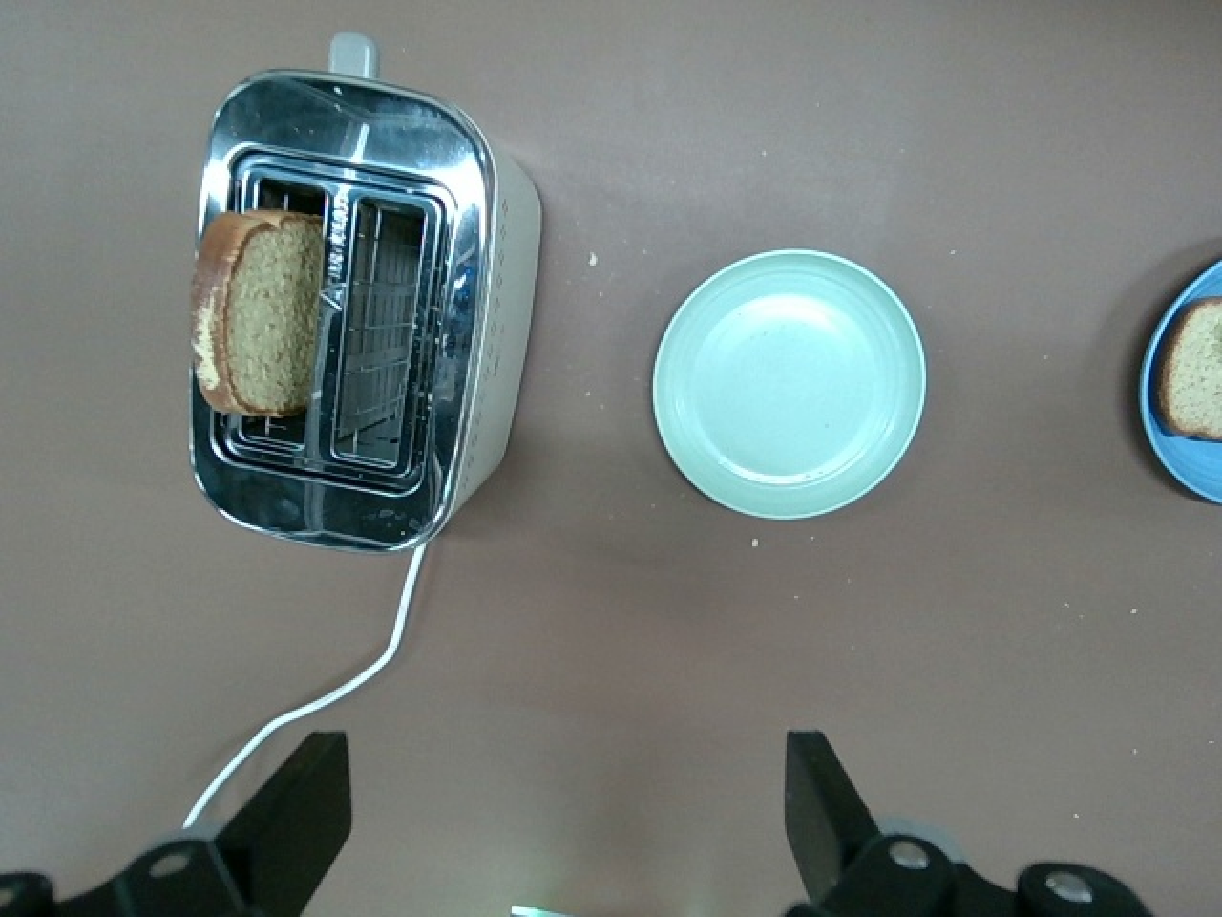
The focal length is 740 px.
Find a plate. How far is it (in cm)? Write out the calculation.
Position in the image: (791, 358)
Edges: (653, 384), (925, 384)
Span in the image = 925 − 653 = 272 px
Real span ≈ 19.8 cm
Depth = focal length × real span / span in the image = 740 × 19.8 / 272 = 53.9 cm
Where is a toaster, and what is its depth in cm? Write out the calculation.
Position in the image: (430, 214)
Edges: (340, 546), (382, 82)
Span in the image = √((382 − 340)² + (546 − 82)²) = 466 px
Real span ≈ 24.3 cm
Depth = focal length × real span / span in the image = 740 × 24.3 / 466 = 38.6 cm
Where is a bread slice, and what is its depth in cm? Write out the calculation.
Position in the image: (256, 281)
Edges: (246, 413), (262, 211)
Span in the image = √((262 − 246)² + (413 − 211)²) = 203 px
Real span ≈ 10.0 cm
Depth = focal length × real span / span in the image = 740 × 10.0 / 203 = 36.5 cm
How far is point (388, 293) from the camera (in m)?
0.426
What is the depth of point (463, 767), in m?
0.652
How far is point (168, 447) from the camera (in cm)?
59.7
